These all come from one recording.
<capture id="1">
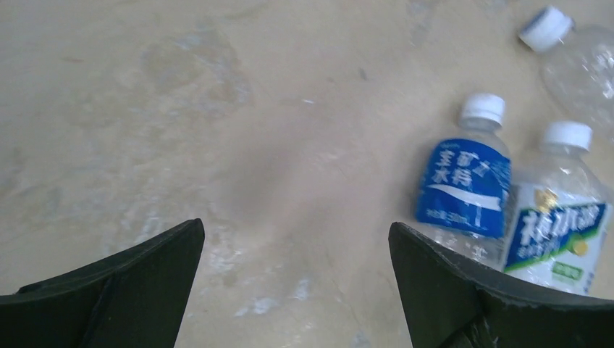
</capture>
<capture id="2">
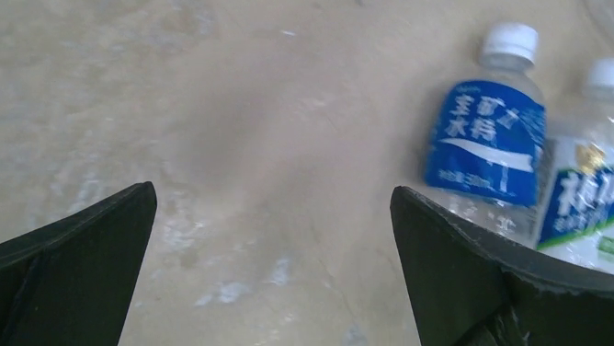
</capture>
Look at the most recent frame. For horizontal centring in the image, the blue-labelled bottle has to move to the left.
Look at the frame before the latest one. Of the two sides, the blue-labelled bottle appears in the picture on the right.
